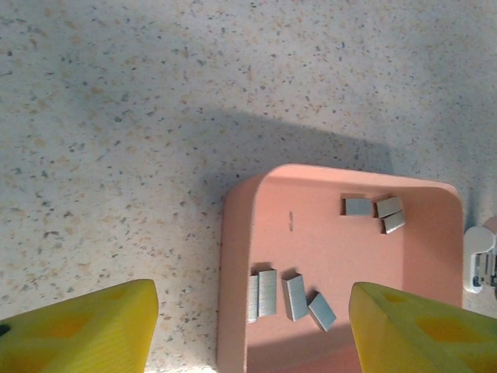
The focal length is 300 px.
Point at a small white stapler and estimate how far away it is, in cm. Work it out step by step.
Position in the image: (481, 263)
Endpoints: (479, 225), (479, 291)
Apparent span = 291 - 225 = 66 px
Real span: about 6.8 cm
Distance = focal length * real span / apparent span = 300 * 6.8 / 66 = 30.9 cm
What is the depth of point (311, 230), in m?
0.202
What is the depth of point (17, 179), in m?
0.126
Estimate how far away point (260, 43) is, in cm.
18.7
